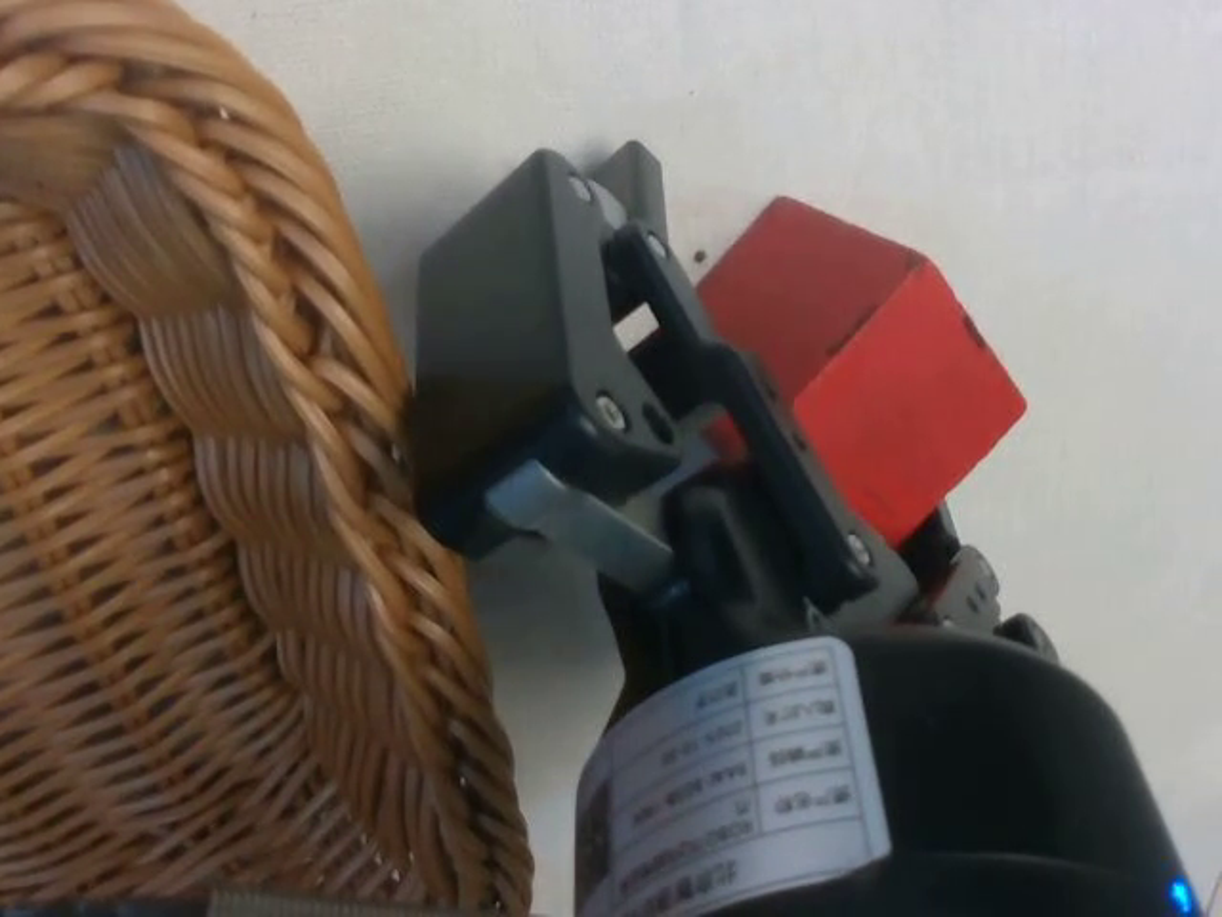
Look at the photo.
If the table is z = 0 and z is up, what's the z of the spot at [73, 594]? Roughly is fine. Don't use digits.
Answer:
sixteen millimetres
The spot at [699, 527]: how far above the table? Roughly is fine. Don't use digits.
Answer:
ninety-seven millimetres
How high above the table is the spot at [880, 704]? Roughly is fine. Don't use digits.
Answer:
one hundred thirty-six millimetres
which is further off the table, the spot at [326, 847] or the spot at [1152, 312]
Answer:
the spot at [326, 847]
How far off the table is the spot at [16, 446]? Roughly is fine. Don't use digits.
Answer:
fifteen millimetres
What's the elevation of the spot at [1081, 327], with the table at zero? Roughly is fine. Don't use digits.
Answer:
zero millimetres
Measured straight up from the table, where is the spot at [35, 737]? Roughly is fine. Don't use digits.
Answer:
fifteen millimetres
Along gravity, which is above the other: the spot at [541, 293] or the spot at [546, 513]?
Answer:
the spot at [546, 513]
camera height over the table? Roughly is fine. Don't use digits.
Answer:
two hundred ten millimetres
